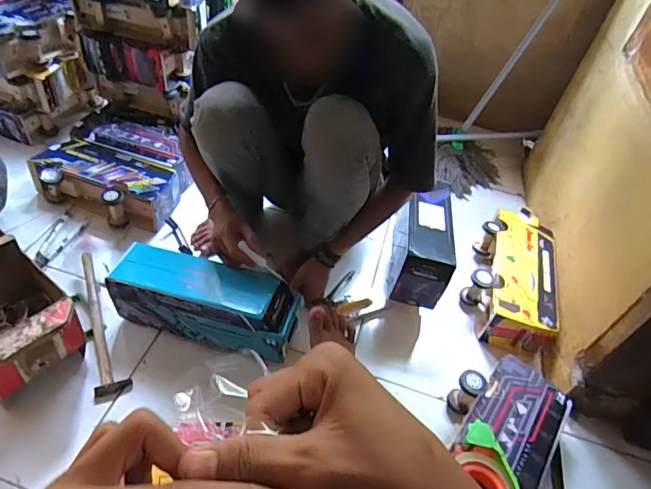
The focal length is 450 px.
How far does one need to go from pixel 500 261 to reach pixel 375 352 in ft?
1.19

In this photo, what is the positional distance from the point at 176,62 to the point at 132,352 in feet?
2.50

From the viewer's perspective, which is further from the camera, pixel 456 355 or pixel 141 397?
pixel 456 355

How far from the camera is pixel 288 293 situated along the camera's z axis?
84.6 centimetres

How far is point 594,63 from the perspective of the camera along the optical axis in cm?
123.5

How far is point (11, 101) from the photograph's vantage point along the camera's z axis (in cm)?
116.2

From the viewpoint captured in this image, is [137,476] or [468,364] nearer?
[137,476]

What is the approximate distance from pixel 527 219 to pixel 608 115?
0.29 m

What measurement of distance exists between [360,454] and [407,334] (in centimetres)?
88.0

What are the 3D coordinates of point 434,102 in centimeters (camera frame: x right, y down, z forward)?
(18.2, -23.8, 76.4)

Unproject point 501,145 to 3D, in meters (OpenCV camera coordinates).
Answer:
(0.627, -0.355, 1.647)

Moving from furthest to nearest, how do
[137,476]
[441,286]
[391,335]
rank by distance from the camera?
[391,335]
[441,286]
[137,476]

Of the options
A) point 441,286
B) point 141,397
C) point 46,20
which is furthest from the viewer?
point 46,20

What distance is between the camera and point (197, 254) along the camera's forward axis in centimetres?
108.6

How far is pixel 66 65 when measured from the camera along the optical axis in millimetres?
1244

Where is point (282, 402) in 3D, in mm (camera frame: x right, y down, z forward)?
(-23, 83, 232)

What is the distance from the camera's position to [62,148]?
1.11 metres

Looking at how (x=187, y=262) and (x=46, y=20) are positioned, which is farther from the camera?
(x=46, y=20)

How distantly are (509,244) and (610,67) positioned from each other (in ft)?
1.65

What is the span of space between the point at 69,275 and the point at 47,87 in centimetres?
57.4

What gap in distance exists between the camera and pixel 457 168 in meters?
1.47

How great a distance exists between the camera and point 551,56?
5.009 ft

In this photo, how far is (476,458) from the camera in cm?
67.2
